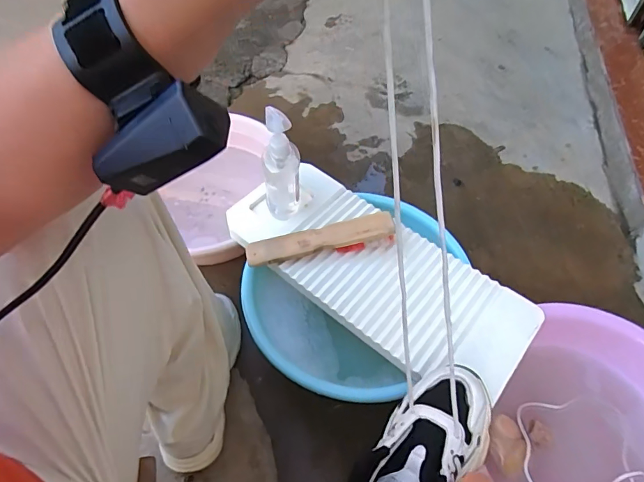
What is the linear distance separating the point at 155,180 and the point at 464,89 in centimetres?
103.5

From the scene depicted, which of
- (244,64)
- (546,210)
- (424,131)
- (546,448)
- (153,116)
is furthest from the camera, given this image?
(244,64)

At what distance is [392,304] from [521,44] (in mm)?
1049

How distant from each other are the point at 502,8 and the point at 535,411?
123.3cm

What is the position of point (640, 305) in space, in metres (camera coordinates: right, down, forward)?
(0.562, 0.114, 0.760)

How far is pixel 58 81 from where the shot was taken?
0.198m

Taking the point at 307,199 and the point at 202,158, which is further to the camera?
the point at 307,199

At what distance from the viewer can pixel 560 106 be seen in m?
1.075

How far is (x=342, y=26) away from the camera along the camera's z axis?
4.159 ft

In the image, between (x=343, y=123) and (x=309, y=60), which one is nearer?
(x=343, y=123)

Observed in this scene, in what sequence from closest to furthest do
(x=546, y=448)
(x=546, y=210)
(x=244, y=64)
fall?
(x=546, y=448) → (x=546, y=210) → (x=244, y=64)

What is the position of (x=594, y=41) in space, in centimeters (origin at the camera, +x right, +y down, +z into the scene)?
(72.7, -53.2, 114.9)

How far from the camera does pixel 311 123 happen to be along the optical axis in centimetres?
102.7

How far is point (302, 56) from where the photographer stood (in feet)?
3.862

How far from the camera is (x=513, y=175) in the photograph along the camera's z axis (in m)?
0.938

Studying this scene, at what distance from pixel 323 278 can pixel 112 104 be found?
1.412 ft

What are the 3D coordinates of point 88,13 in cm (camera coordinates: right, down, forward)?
(-10.3, -10.0, 18.9)

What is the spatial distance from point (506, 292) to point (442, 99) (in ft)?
2.029

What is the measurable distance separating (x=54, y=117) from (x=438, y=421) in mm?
403

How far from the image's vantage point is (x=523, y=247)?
2.653ft

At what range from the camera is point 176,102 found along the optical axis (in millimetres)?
194

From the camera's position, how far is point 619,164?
919 millimetres

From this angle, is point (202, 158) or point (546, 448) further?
point (546, 448)
